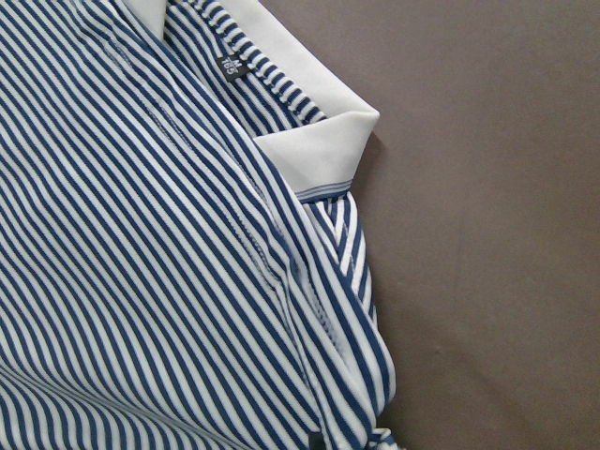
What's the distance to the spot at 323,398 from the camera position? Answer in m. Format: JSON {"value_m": 0.174}
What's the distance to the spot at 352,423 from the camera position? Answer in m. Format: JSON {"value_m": 0.172}
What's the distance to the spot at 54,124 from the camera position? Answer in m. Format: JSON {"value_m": 0.245}
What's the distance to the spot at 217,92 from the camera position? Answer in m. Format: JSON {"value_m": 0.233}
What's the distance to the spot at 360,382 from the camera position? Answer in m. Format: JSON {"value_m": 0.175}
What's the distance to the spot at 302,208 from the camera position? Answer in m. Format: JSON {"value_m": 0.197}
